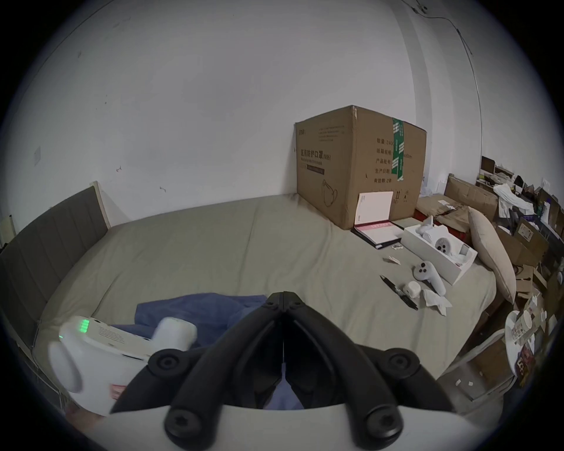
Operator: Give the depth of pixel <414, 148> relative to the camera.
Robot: Roughly 58.0 cm.
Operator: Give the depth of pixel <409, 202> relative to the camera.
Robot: Roughly 71.8 cm.
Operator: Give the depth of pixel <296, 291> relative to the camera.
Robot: Roughly 38.7 cm.
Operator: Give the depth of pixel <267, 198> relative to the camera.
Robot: Roughly 106.5 cm.
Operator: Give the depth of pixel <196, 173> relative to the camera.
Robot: Roughly 94.1 cm.
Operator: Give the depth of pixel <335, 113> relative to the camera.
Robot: Roughly 55.7 cm.
